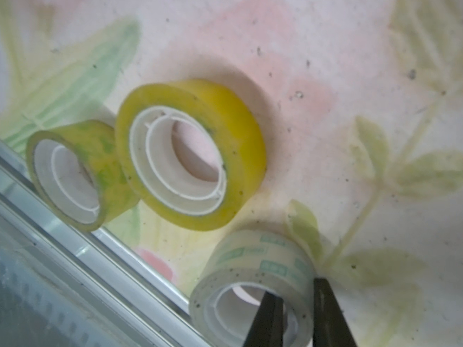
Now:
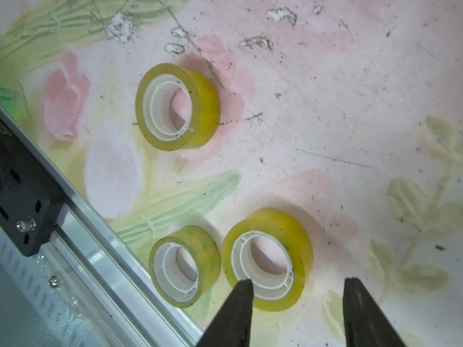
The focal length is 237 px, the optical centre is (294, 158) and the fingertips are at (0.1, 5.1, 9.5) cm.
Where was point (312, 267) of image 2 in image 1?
[266, 169]
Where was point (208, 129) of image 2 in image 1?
out of view
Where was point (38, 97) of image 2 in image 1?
out of view
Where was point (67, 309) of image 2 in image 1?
out of view
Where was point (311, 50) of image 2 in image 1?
out of view
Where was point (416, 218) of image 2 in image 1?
[439, 70]
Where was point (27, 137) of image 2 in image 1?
out of view
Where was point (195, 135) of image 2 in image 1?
out of view
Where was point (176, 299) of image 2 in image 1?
[79, 220]
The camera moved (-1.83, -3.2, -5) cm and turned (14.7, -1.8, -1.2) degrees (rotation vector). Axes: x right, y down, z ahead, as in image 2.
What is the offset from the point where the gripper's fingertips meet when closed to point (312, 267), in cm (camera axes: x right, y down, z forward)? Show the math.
Match in image 1: (266, 169)
Lens distortion: small
Corrected for the turn = (266, 169) rotated by (-14.7, 1.8, 1.2) degrees = (272, 231)
Disparity in x = 272 − 312 = -40 px
Pixels from centre = 272 − 294 = -22 px
Depth = (focal length × move right − pixels from centre × move ahead) ÷ disparity = (237 × (-1.83) − (-22) × (-5)) ÷ (-40) = (-433.71 − 110) ÷ (-40) = -543.71 ÷ (-40) = 13.6 cm
Right of the camera ≈ 1.0 cm
Down from the camera ≈ 5.8 cm
Offset = (right, down, depth) − fingertips = (1.0, 5.8, 13.6) − (0.1, 5.1, 9.5) = (0.9, 0.7, 4.1) cm
Is that point where the fingertips would close? no
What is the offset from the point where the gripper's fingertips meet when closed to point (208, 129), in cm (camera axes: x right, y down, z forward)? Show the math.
Match in image 1: out of view, so can't triangulate
Depth by eye ≈ 14.0 cm
Right of the camera = (x − centre x) × depth ÷ focal length = (208 − 294) × 14.0 ÷ 237 = -5.1 cm
Down from the camera = (y − centre y) × depth ÷ focal length = (129 − 158) × 14.0 ÷ 237 = -1.7 cm
Offset = (right, down, depth) − fingertips = (-5.1, -1.7, 14.0) − (0.1, 5.1, 9.5) = (-5.2, -6.8, 4.5) cm
Is that point where the fingertips would close? no
